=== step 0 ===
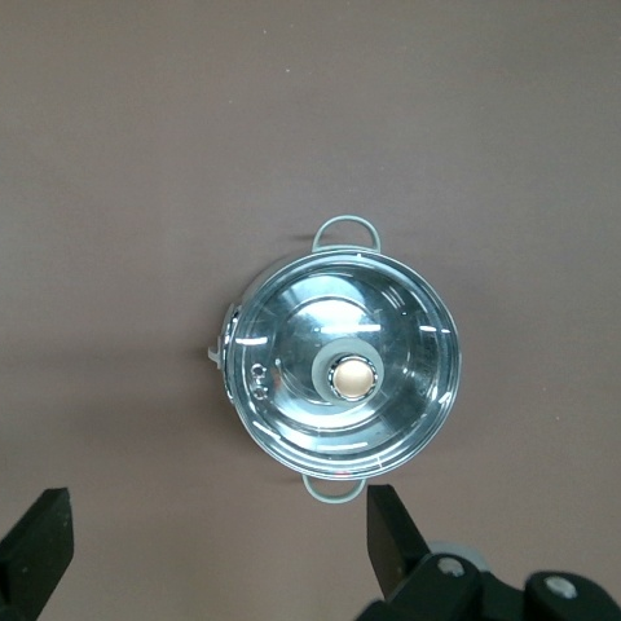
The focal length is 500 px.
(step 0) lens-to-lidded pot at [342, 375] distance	467 mm.
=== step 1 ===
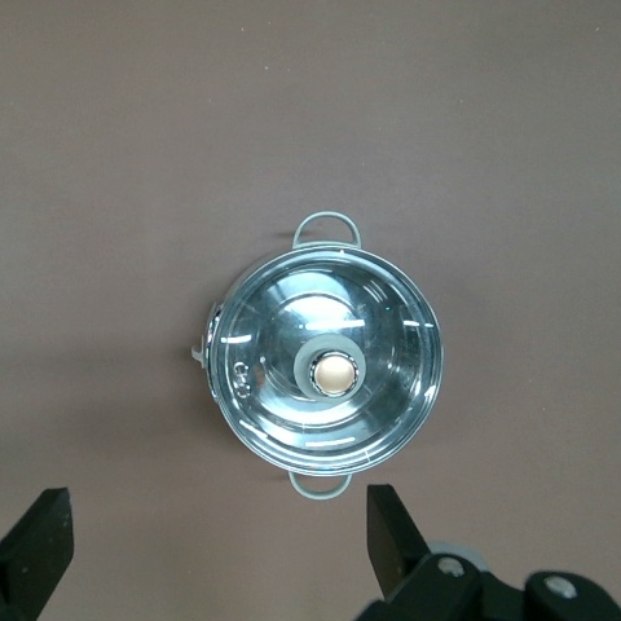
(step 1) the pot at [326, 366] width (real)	241 mm.
